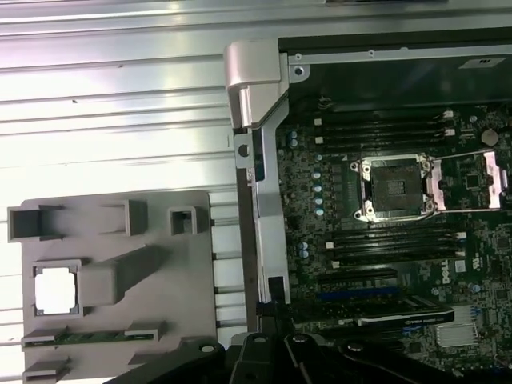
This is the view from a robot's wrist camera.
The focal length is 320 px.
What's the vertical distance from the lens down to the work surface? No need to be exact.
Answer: 15 inches.
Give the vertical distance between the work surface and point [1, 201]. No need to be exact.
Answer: 0 inches.
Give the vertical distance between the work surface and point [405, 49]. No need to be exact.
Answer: 7 inches.
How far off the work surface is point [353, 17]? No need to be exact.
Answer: 0 inches.
